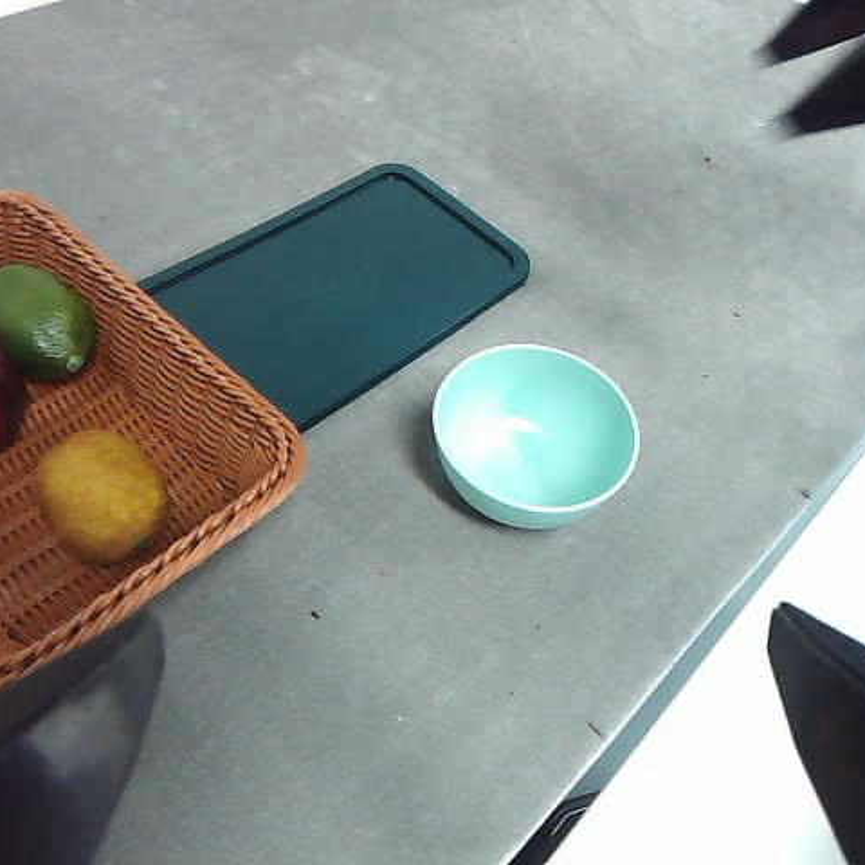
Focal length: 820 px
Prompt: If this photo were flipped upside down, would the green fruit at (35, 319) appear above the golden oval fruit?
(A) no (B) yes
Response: (A)

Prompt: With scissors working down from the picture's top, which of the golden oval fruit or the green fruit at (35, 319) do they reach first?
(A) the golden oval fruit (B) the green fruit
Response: (B)

